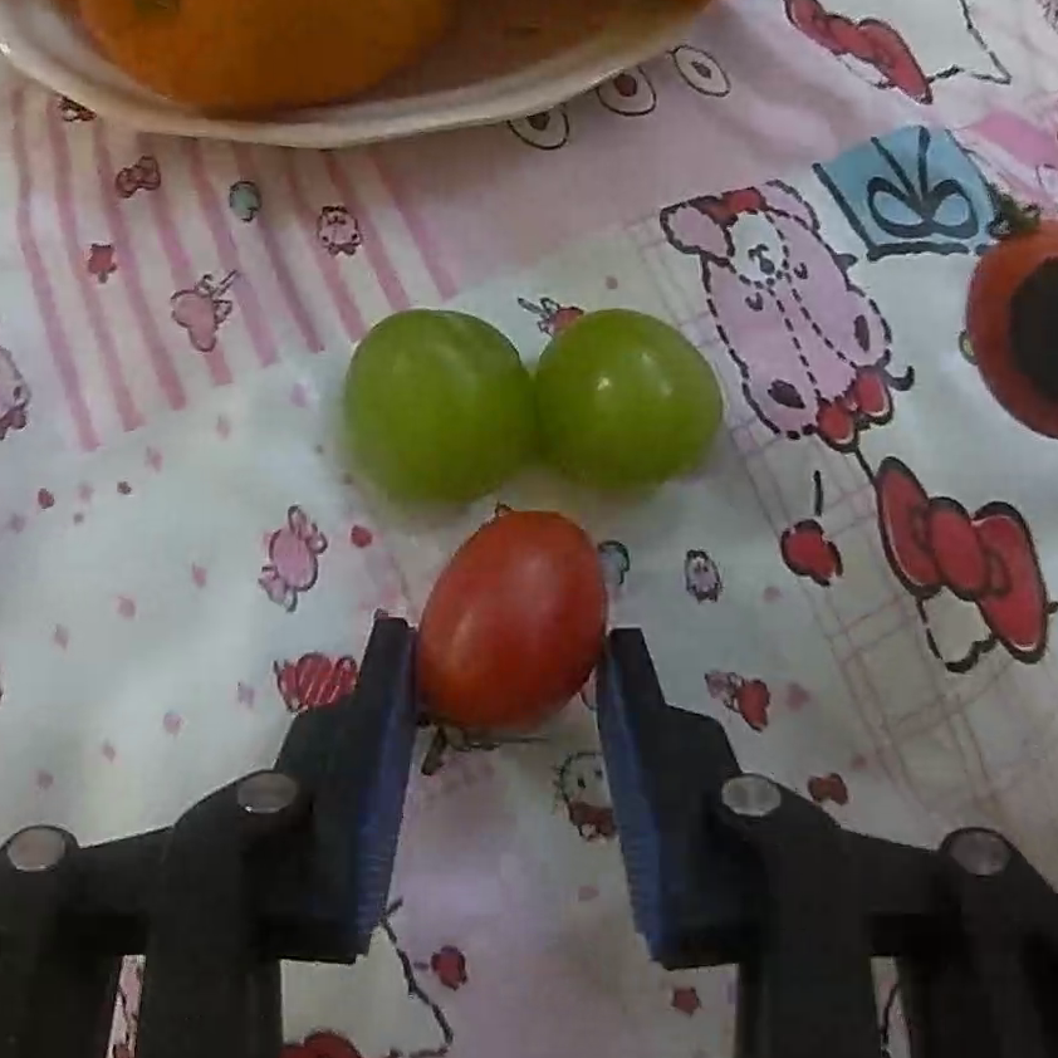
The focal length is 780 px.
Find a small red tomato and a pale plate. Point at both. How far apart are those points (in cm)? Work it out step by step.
Small red tomato: pixel (515, 613), depth: about 10.9 cm
Pale plate: pixel (530, 47), depth: about 14.5 cm
Offset across the image: about 10.7 cm
Depth offset = 14.5 - 10.9 = 3.6 cm
Total distance = sqrt(offset across the image^2 + depth offset^2) = sqrt(10.7^2 + 3.6^2) = 11.3 cm
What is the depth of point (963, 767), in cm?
13.6
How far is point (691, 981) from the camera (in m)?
0.12
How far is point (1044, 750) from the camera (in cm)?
13.6
